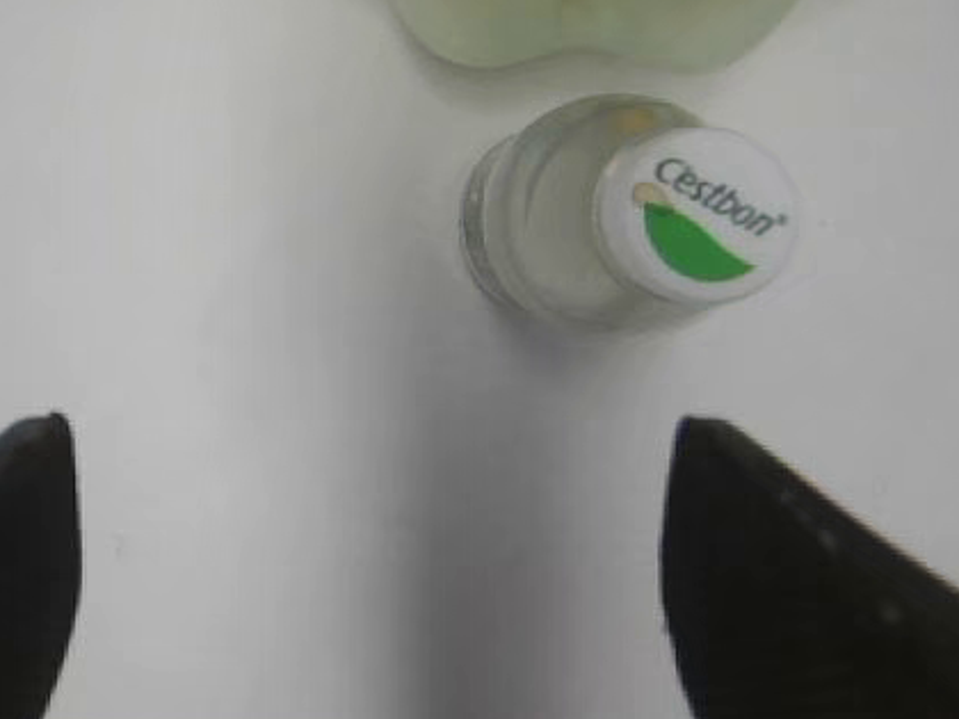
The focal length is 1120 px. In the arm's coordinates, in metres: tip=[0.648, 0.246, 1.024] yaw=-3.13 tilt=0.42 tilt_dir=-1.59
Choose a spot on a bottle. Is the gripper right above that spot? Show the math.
Bottle: pixel (619, 215)
Spot straight below the gripper: (342, 334)
Offset right in the image ≈ 0.046 m
Offset up in the image ≈ 0.032 m
Image right, in the arm's axes = (cos(yaw), sin(yaw)) = (cos(-3.13), sin(-3.13)) = (-1.000, -0.012)
Image up, in the arm's axes = (-sin(yaw), cos(yaw)) = (0.012, -1.000)
Move = offset right · image right + offset up · image up = 0.046 · (-1.000, -0.012) + 0.032 · (0.012, -1.000) = (-0.046, -0.033) m
Target = tip + move = (0.648, 0.246) + (-0.046, -0.033) = (0.602, 0.213) m
Length of the move = √((-0.046)² + (-0.033)²) = 0.057 m
Lined up (within 0.02 m)? 0.057 ≥ 0.02, so no
